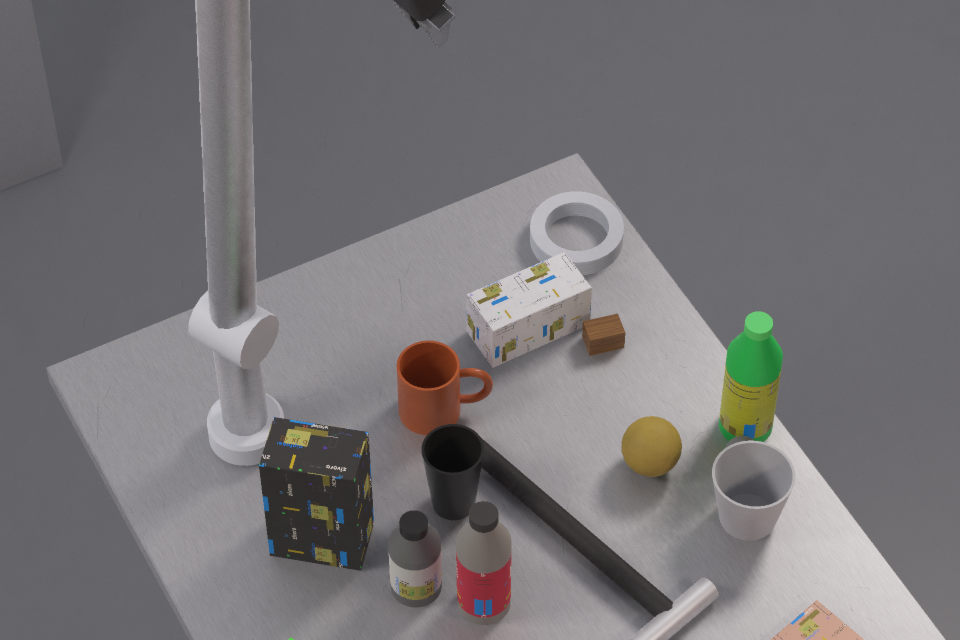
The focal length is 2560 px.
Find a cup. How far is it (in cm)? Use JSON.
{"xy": [751, 488], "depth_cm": 280.4}
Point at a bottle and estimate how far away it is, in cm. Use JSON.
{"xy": [751, 381], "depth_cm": 276.1}
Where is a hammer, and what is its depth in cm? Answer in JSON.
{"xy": [604, 555], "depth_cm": 273.4}
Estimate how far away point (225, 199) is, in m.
2.54
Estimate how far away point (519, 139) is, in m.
4.23
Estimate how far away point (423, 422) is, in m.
2.85
